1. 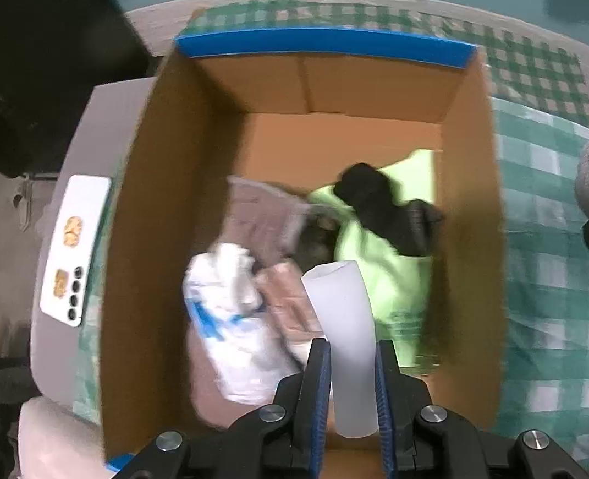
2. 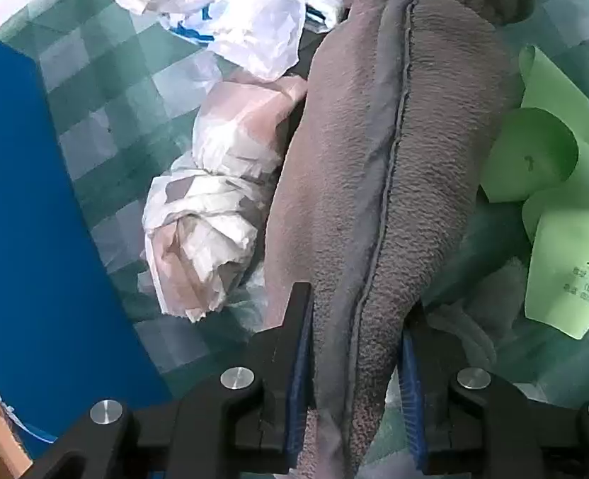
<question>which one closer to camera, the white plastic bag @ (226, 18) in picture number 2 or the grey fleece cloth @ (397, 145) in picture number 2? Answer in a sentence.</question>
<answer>The grey fleece cloth sits closer.</answer>
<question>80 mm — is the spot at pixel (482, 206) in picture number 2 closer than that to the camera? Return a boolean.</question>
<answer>False</answer>
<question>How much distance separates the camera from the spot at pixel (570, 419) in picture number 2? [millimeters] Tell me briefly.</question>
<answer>Depth: 65 mm.</answer>
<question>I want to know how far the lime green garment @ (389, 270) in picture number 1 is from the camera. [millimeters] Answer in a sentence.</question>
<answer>I'd estimate 241 mm.</answer>
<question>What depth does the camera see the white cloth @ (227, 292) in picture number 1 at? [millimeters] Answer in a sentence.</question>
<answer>It's about 183 mm away.</answer>
